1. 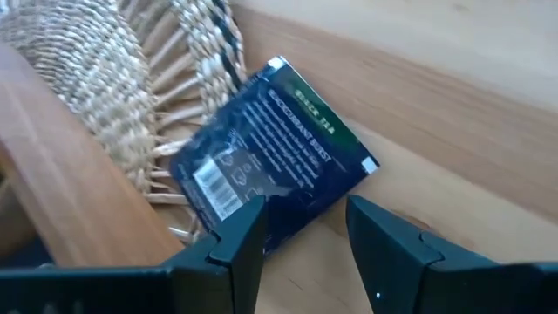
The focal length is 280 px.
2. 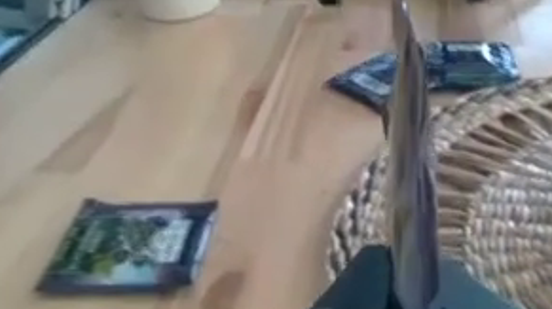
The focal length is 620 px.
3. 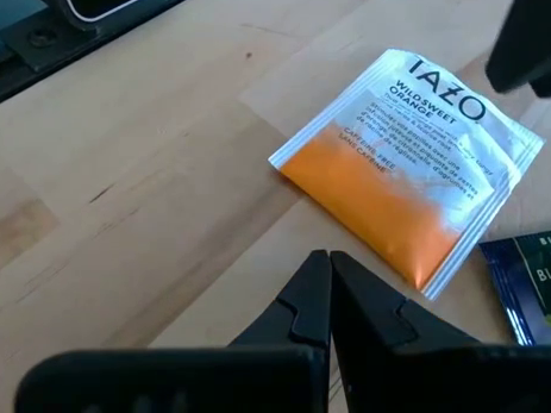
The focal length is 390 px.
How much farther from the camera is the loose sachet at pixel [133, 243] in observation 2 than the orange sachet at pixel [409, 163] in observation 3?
7.6 inches.
